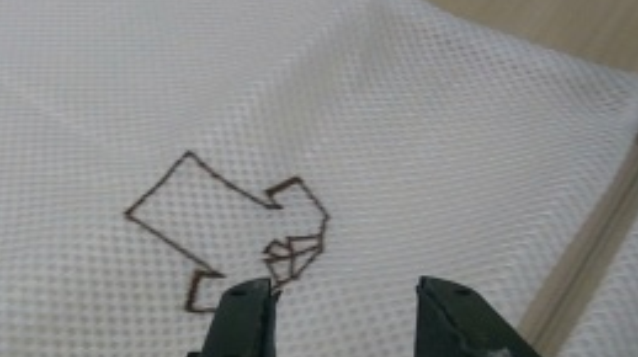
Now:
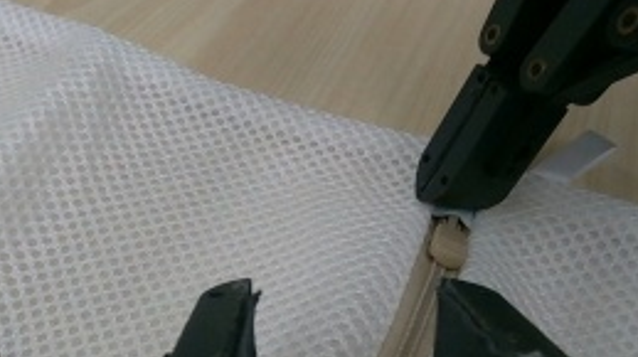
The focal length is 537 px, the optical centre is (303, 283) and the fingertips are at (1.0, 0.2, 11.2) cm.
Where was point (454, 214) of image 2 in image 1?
out of view
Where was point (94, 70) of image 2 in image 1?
[368, 0]
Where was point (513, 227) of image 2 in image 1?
out of view
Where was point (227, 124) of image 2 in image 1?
[462, 51]
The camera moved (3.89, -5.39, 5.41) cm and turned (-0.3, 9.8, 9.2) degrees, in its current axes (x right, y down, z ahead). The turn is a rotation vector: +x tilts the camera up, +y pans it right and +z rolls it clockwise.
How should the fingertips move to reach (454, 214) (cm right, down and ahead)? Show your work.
Same point in image 1: out of view, so can't triangulate
Depth by eye ≈ 16.3 cm
Right of the camera = (x - centre x) · depth / focal length = (454 - 303) · 16.3 / 537 = 4.6 cm
Down from the camera = (y - centre y) · depth / focal length = (214 - 283) · 16.3 / 537 = -2.1 cm
Offset = (right, down, depth) - fingertips = (4.6, -2.1, 16.3) - (1.0, 0.2, 11.2) = (3.6, -2.3, 5.1) cm
Between the fingers? no
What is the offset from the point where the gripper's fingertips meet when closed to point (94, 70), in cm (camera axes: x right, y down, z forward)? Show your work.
Same point in image 1: (368, 0)
Lens distortion: small
With the camera's turn undone = (368, 0) rotated by (0.3, -9.8, -9.2) degrees = (230, -3)
Parallax in x = 230 - 94 = 136 px
Pixels from centre = 230 - 303 = -73 px
Depth = (focal length · move right - pixels from centre · move ahead) / parallax = (537 · 3.89 - (-73) · 5.41) / 136 = (2088.93 - (-394.93)) / 136 = 2483.86 / 136 = 18.3 cm
Right of the camera = (x - centre x) · depth / focal length = (94 - 303) · 18.3 / 537 = -7.1 cm
Down from the camera = (y - centre y) · depth / focal length = (70 - 283) · 18.3 / 537 = -7.3 cm
Offset = (right, down, depth) - fingertips = (-7.1, -7.3, 18.3) - (1.0, 0.2, 11.2) = (-8.1, -7.5, 7.1) cm
Between the fingers? no
